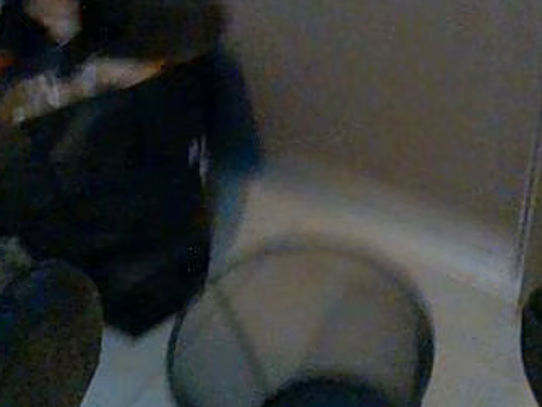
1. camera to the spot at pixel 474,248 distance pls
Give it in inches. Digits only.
35.2
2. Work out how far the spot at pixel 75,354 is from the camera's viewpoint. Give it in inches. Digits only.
3.5
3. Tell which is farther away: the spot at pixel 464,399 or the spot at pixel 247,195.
spot at pixel 247,195
